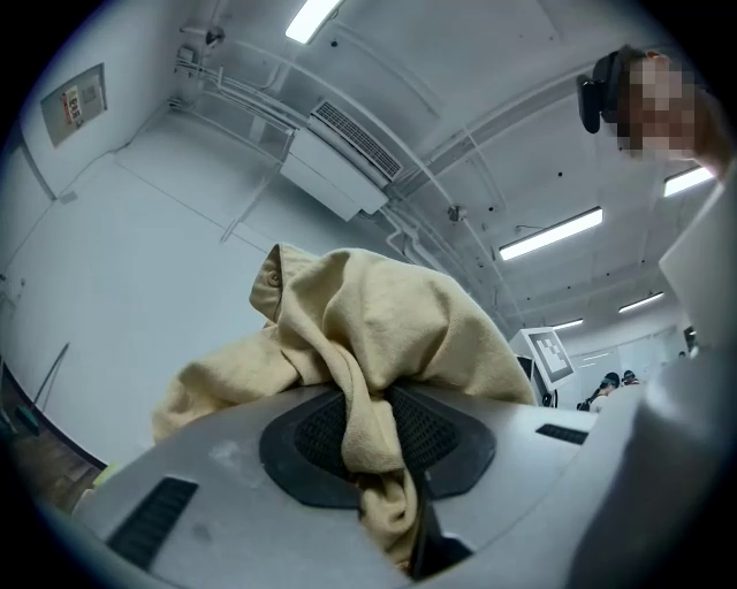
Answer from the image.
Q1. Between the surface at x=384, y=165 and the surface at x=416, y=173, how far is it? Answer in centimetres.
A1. about 46.2 cm

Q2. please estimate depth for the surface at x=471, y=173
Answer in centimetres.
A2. about 162.8 cm

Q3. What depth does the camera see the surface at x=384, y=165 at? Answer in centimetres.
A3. about 125.4 cm

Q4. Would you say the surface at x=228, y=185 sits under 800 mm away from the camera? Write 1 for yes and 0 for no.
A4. 0

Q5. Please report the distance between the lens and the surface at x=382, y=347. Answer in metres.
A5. about 0.099 m

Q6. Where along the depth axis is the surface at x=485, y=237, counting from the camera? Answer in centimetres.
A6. about 232.7 cm

